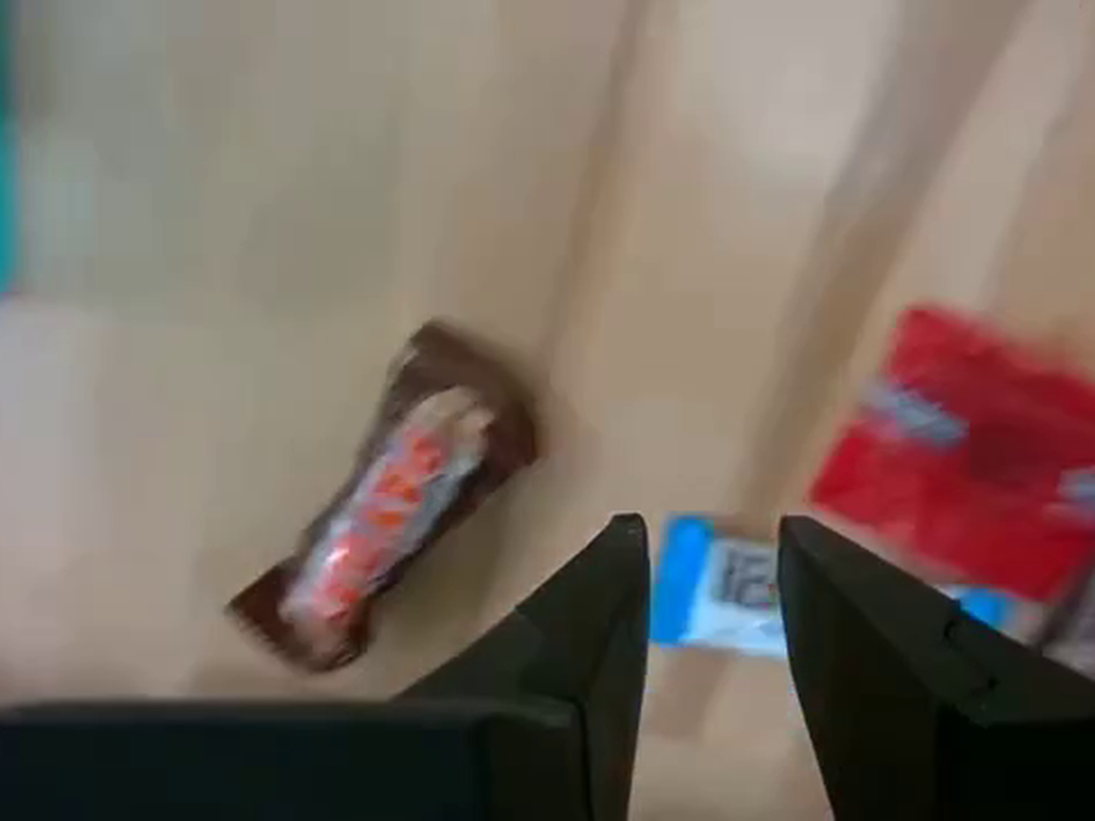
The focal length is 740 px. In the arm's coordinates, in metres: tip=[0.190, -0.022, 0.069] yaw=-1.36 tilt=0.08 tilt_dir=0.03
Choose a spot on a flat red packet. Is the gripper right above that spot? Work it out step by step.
Flat red packet: pixel (1029, 459)
Going straight down, the gripper lands at: (683, 406)
Offset right in the image ≈ 0.092 m
Offset up in the image ≈ -0.016 m
Image right, in the arm's axes = (cos(yaw), sin(yaw)) = (cos(-1.36), sin(-1.36)) = (0.209, -0.978)
Image up, in the arm's axes = (-sin(yaw), cos(yaw)) = (0.978, 0.209)
Move = offset right × image right + offset up × image up = 0.092 × (0.209, -0.978) + (-0.016) × (0.978, 0.209) = (0.004, -0.093) m
New position = tip + move = (0.190, -0.022) + (0.004, -0.093) = (0.194, -0.115) m
Distance to move = √(0.004² + (-0.093)²) = 0.093 m
Lined up (within 0.02 m)? 0.093 ≥ 0.02, so no
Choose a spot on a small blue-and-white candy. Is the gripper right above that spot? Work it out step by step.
Small blue-and-white candy: pixel (715, 591)
Going straight down, the gripper lands at: (683, 406)
Offset right in the image ≈ 0.009 m
Offset up in the image ≈ -0.050 m
Image right, in the arm's axes = (cos(yaw), sin(yaw)) = (cos(-1.36), sin(-1.36)) = (0.209, -0.978)
Image up, in the arm's axes = (-sin(yaw), cos(yaw)) = (0.978, 0.209)
Move = offset right × image right + offset up × image up = 0.009 × (0.209, -0.978) + (-0.050) × (0.978, 0.209) = (-0.047, -0.019) m
New position = tip + move = (0.190, -0.022) + (-0.047, -0.019) = (0.143, -0.041) m
Distance to move = √((-0.047)² + (-0.019)²) = 0.051 m
Lined up (within 0.02 m)? 0.051 ≥ 0.02, so no
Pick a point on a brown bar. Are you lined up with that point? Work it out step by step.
Brown bar: pixel (384, 523)
Going straight down, the gripper lands at: (683, 406)
Offset right in the image ≈ -0.071 m
Offset up in the image ≈ -0.022 m
Image right, in the arm's axes = (cos(yaw), sin(yaw)) = (cos(-1.36), sin(-1.36)) = (0.209, -0.978)
Image up, in the arm's axes = (-sin(yaw), cos(yaw)) = (0.978, 0.209)
Move = offset right × image right + offset up × image up = -0.071 × (0.209, -0.978) + (-0.022) × (0.978, 0.209) = (-0.036, 0.065) m
New position = tip + move = (0.190, -0.022) + (-0.036, 0.065) = (0.154, 0.043) m
Distance to move = √((-0.036)² + 0.065²) = 0.074 m
Lined up (within 0.02 m)? 0.074 ≥ 0.02, so no
